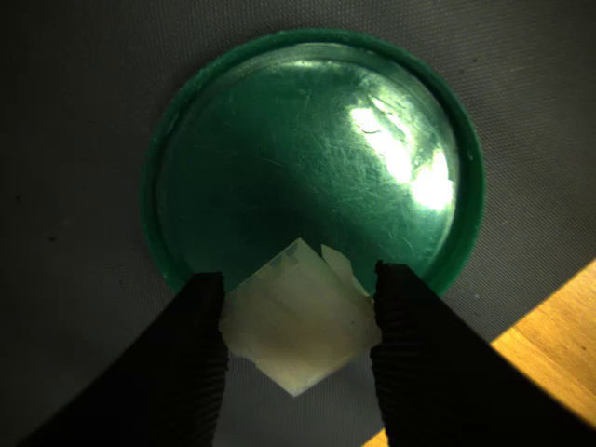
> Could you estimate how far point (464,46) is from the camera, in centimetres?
14.7 centimetres
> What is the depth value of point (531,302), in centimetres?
17.9 centimetres
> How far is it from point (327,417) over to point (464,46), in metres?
0.124 metres
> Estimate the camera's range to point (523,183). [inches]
6.4 inches
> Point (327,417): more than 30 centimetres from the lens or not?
no
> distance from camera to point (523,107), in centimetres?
15.3 centimetres
